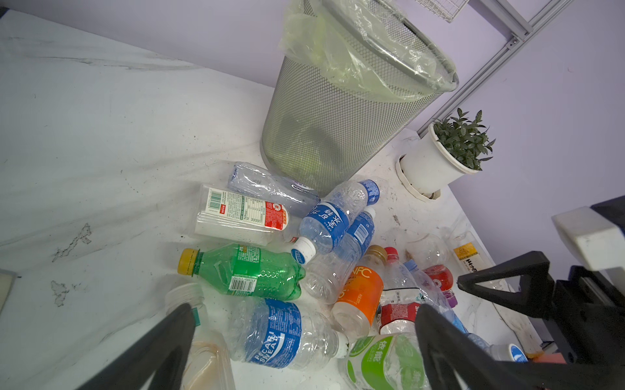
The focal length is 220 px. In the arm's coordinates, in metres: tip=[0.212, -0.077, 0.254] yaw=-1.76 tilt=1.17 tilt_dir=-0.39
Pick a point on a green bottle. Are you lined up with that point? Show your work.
Green bottle: pixel (244, 270)
Going straight down, the gripper lands at: (226, 352)
Gap right in the image ≈ 0.003 m
Gap up in the image ≈ 0.079 m
Image right, in the arm's axes = (cos(yaw), sin(yaw)) = (cos(-1.76), sin(-1.76)) = (-0.188, -0.982)
Image up, in the arm's axes = (-sin(yaw), cos(yaw)) = (0.982, -0.188)
Move = gap right · image right + gap up · image up = 0.003 · (-0.188, -0.982) + 0.079 · (0.982, -0.188) = (0.077, -0.018) m
Target = tip + move = (0.212, -0.077) + (0.077, -0.018) = (0.289, -0.095) m
Length of the move = √(0.077² + (-0.018)²) = 0.079 m
Lined up (within 0.02 m)? 0.079 ≥ 0.02, so no
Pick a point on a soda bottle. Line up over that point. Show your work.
Soda bottle: pixel (278, 336)
Going straight down, the gripper lands at: (226, 352)
Gap right in the image ≈ 0.052 m
Gap up in the image ≈ 0.014 m
Image right, in the arm's axes = (cos(yaw), sin(yaw)) = (cos(-1.76), sin(-1.76)) = (-0.188, -0.982)
Image up, in the arm's axes = (-sin(yaw), cos(yaw)) = (0.982, -0.188)
Move = gap right · image right + gap up · image up = 0.052 · (-0.188, -0.982) + 0.014 · (0.982, -0.188) = (0.004, -0.054) m
Target = tip + move = (0.212, -0.077) + (0.004, -0.054) = (0.216, -0.131) m
Length of the move = √(0.004² + (-0.054)²) = 0.054 m
Lined up before moving (within 0.02 m)? 0.054 ≥ 0.02, so no
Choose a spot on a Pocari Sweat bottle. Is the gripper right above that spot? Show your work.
Pocari Sweat bottle: pixel (328, 220)
Going straight down, the gripper lands at: (226, 352)
Gap right in the image ≈ 0.104 m
Gap up in the image ≈ 0.147 m
Image right, in the arm's axes = (cos(yaw), sin(yaw)) = (cos(-1.76), sin(-1.76)) = (-0.188, -0.982)
Image up, in the arm's axes = (-sin(yaw), cos(yaw)) = (0.982, -0.188)
Move = gap right · image right + gap up · image up = 0.104 · (-0.188, -0.982) + 0.147 · (0.982, -0.188) = (0.125, -0.130) m
Target = tip + move = (0.212, -0.077) + (0.125, -0.130) = (0.337, -0.207) m
Length of the move = √(0.125² + (-0.130)²) = 0.180 m
Lined up (within 0.02 m)? 0.180 ≥ 0.02, so no
